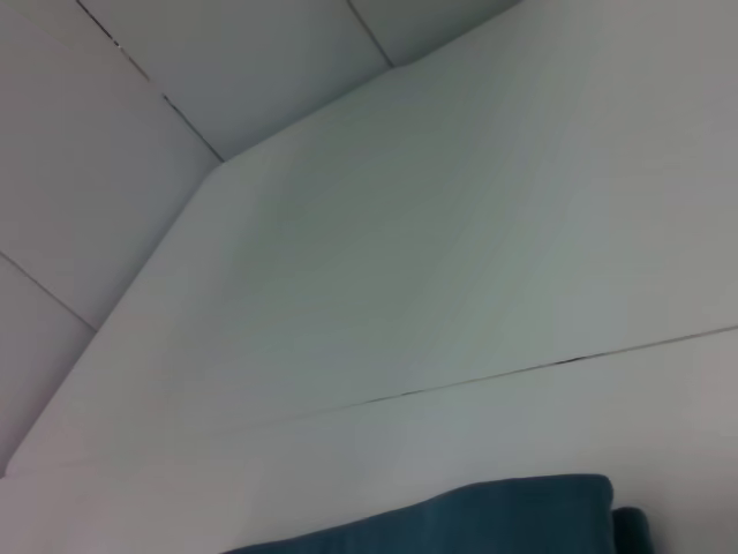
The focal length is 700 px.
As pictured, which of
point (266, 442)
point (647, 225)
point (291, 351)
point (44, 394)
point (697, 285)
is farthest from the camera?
point (44, 394)

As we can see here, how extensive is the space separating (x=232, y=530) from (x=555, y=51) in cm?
51.2

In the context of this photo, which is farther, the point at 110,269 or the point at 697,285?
the point at 110,269

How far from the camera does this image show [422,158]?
692mm

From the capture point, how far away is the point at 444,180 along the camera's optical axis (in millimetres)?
632

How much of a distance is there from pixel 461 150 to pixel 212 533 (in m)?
0.390

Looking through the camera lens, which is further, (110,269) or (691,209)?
(110,269)

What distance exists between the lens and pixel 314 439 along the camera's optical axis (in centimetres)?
48.1

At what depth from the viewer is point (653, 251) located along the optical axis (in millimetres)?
406

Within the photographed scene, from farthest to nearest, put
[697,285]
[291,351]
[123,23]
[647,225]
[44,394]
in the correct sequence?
[123,23] > [44,394] > [291,351] > [647,225] > [697,285]

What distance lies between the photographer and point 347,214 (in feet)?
2.330

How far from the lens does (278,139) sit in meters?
1.069

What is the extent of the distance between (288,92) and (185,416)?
1.885ft

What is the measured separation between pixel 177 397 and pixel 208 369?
0.040 metres

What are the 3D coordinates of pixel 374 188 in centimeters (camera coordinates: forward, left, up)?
(71.7, 0.1, 9.3)

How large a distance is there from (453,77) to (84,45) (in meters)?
0.580

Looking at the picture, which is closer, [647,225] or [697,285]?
[697,285]

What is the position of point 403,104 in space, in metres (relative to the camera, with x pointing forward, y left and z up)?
(0.836, -0.033, 0.209)

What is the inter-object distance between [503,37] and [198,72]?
0.500 m

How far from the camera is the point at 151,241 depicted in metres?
1.076

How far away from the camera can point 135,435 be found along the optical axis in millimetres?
664

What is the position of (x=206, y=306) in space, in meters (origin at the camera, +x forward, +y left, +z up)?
(0.778, 0.187, -0.030)

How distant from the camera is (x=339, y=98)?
1.010 m
